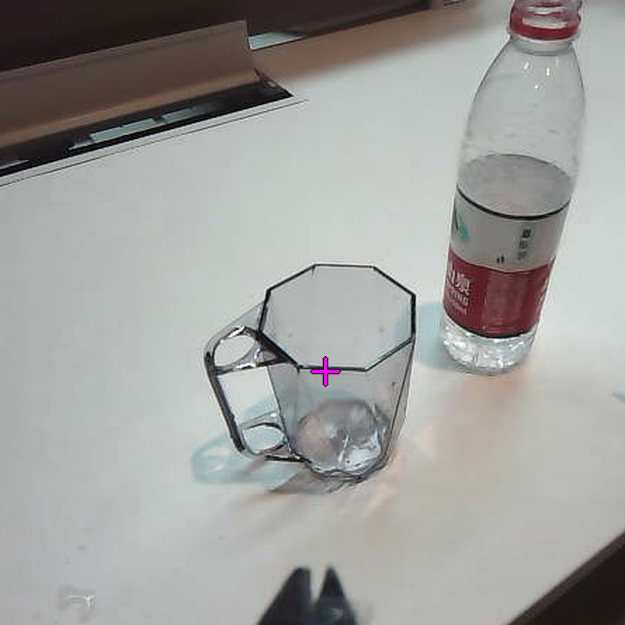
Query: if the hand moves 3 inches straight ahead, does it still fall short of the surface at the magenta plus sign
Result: yes
